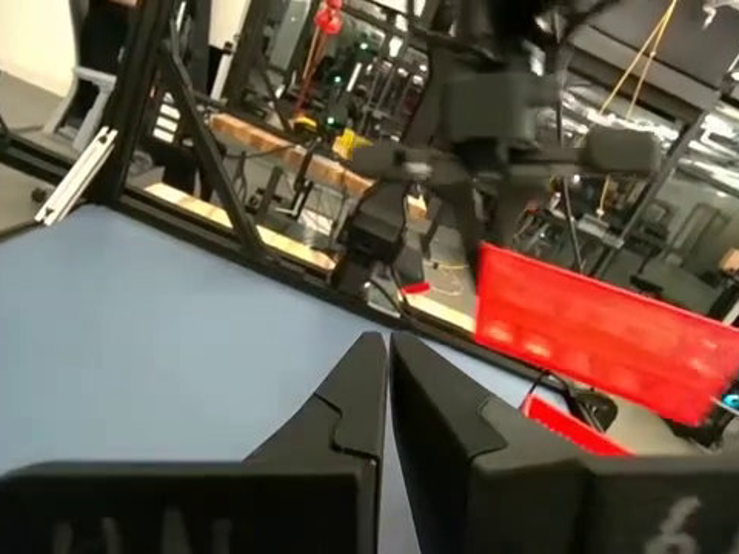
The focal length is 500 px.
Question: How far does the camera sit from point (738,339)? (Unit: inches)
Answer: 10.4 inches.

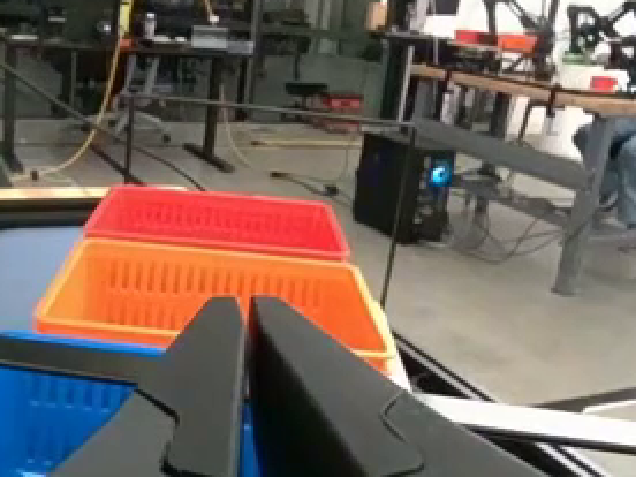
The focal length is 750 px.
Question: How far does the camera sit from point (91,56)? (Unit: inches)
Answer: 149.6 inches.

